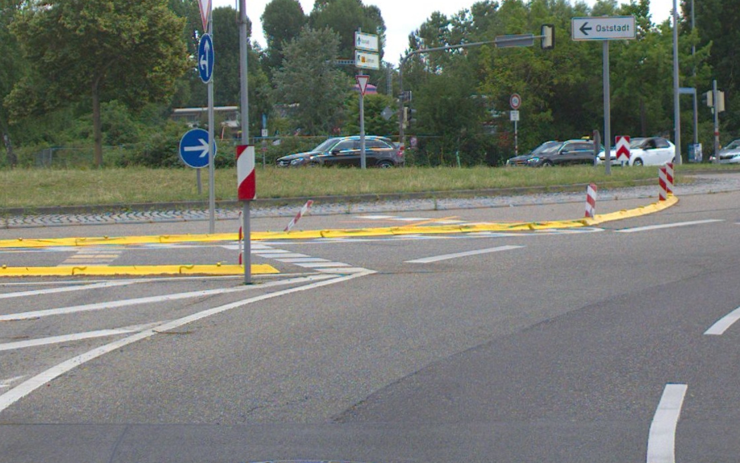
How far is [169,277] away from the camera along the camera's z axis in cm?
2110

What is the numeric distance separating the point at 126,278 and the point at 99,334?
5.09 m

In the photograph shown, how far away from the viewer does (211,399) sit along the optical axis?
40.8 feet

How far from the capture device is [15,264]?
75.6 feet

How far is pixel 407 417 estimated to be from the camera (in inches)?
464

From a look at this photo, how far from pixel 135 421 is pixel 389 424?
4.14ft

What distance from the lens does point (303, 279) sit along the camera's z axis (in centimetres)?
2096

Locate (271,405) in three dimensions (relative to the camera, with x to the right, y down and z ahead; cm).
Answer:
(-52, 92, 1220)

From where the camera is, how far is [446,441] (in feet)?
35.8

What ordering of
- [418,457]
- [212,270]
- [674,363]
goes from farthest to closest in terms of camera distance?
[212,270] → [674,363] → [418,457]

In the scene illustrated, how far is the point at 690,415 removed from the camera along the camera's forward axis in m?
11.8

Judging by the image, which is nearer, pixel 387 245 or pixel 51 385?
pixel 51 385

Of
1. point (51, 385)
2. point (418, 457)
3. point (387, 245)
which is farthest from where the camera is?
point (387, 245)

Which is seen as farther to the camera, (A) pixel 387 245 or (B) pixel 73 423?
(A) pixel 387 245

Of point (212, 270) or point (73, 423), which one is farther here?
point (212, 270)

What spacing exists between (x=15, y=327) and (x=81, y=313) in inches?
45.8

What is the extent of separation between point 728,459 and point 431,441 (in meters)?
1.40

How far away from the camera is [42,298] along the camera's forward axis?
61.8ft

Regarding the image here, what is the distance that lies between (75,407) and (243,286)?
8341mm

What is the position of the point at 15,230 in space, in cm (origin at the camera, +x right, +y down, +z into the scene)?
(-454, -2, 2928)

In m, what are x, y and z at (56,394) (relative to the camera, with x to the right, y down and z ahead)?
(-1.72, 0.89, 12.59)

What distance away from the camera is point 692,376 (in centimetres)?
1365

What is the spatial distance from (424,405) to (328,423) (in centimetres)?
87
